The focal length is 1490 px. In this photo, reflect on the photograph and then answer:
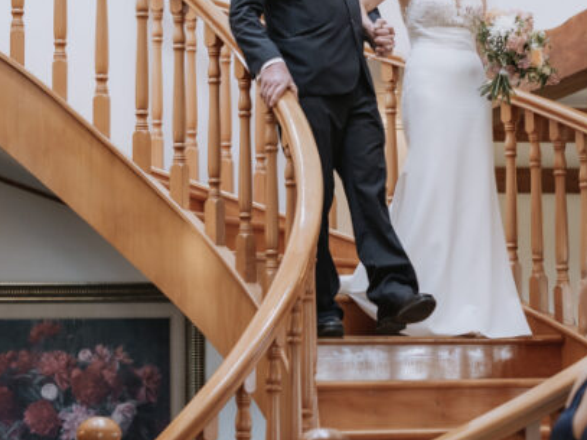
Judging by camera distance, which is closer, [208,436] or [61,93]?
[208,436]

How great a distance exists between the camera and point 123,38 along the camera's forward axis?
7.14m

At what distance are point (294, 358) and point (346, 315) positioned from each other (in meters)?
1.28

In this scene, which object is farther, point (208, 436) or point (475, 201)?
point (475, 201)

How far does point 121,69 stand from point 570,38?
85.2 inches

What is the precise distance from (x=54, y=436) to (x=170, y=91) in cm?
170

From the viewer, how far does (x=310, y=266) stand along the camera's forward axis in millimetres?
4206

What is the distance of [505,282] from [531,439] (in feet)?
6.61

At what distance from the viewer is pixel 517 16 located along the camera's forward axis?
5.24 meters

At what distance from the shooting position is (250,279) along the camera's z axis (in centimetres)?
501

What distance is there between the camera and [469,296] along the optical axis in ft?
17.3

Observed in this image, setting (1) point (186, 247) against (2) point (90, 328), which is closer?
(1) point (186, 247)

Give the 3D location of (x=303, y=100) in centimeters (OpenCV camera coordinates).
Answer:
(3, -40, 505)

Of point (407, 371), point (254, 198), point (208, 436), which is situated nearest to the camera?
point (208, 436)

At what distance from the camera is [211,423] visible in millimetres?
3734

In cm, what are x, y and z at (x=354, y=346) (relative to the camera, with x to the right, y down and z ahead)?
(20, 42, 494)

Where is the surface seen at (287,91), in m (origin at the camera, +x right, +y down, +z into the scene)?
(-0.02, -0.41, 4.76)

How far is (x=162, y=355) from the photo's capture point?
6.58 m

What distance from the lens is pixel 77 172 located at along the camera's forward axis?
17.7ft

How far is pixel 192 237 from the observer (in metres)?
5.18

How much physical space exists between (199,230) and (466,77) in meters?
1.12

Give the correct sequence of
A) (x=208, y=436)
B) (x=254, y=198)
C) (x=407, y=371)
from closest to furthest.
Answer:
(x=208, y=436), (x=407, y=371), (x=254, y=198)

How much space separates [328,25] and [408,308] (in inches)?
39.3
